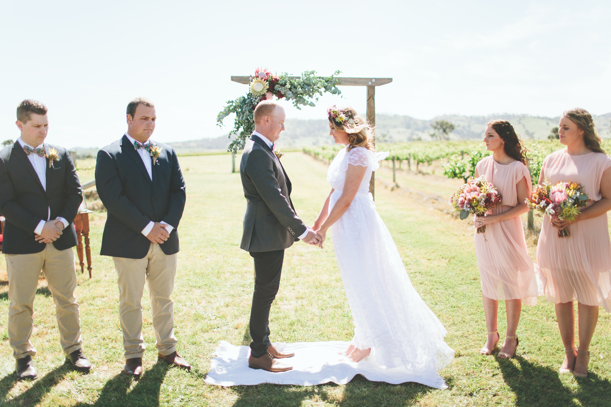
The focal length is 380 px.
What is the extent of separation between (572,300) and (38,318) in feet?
18.7

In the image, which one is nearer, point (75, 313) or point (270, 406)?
point (270, 406)

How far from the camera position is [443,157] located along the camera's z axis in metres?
31.3

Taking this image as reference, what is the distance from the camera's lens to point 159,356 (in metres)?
3.65

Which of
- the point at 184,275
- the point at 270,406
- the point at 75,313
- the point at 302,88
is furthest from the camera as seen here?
the point at 184,275

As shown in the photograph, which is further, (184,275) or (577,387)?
(184,275)

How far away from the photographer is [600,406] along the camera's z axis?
2957 mm

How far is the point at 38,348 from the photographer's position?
3.87m

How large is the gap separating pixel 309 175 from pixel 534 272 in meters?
26.7

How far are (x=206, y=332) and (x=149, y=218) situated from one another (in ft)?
5.55

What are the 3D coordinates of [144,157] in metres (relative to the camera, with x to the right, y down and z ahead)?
(-1.41, -0.40, 3.35)

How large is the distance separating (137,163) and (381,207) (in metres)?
11.4

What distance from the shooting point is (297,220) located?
10.9 ft

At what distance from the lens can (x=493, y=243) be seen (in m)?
3.76

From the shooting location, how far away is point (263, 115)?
3.37 m

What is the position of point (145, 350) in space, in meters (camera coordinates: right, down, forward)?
(-1.59, 1.46, 3.81)

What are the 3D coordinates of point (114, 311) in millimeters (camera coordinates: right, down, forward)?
(-2431, 1368, 4875)

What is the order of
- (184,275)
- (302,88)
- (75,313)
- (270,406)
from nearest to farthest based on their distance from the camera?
(270,406), (75,313), (302,88), (184,275)

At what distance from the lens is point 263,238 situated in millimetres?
3354

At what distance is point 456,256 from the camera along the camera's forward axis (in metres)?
7.37

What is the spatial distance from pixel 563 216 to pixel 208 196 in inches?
609

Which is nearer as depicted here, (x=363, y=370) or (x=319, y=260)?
(x=363, y=370)

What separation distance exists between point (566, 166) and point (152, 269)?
3.82 metres
